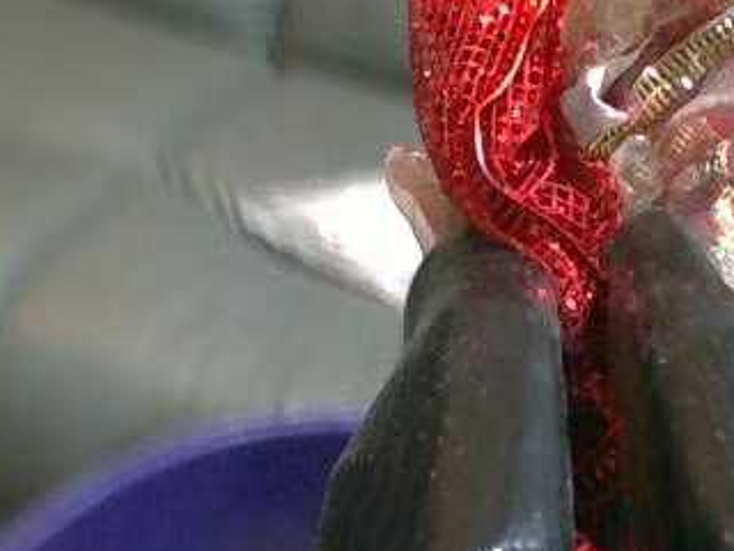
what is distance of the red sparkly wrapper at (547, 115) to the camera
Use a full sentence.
The estimated depth of the red sparkly wrapper at (547, 115) from the camera is 3.5 in.
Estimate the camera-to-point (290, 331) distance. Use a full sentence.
Point (290, 331) has a depth from the camera of 24.9 in.
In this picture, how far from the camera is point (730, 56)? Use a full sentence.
In camera coordinates, point (730, 56) has a depth of 3.5 in.
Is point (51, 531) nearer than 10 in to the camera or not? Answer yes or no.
no
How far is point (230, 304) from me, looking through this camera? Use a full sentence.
Along the camera's viewing axis, point (230, 304) is 25.5 in out.
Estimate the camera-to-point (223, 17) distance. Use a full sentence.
The estimated depth of point (223, 17) from the camera is 37.2 in.
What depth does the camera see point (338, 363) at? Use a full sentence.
The range from the camera to point (338, 363) is 24.2 in.
